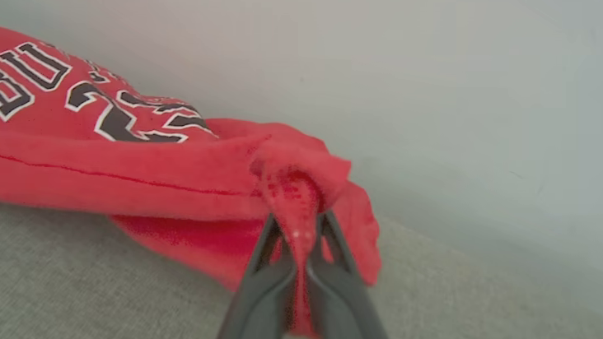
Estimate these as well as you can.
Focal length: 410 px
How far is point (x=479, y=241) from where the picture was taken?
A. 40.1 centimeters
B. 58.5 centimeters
A.
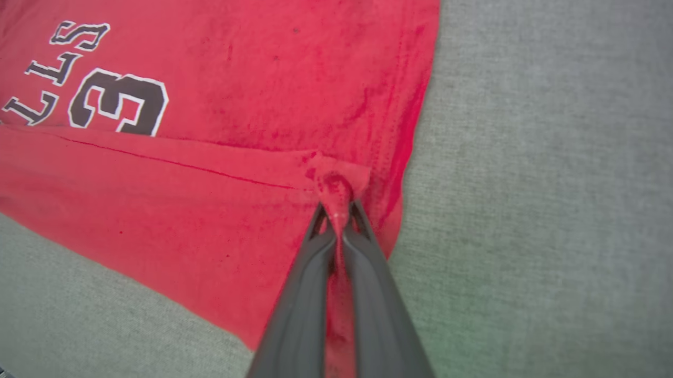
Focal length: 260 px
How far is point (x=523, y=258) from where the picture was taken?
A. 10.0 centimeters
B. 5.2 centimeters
A.
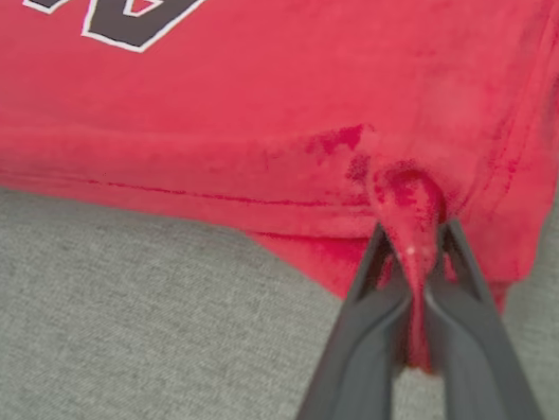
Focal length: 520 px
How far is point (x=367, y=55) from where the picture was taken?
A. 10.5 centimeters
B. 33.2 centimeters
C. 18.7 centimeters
C.
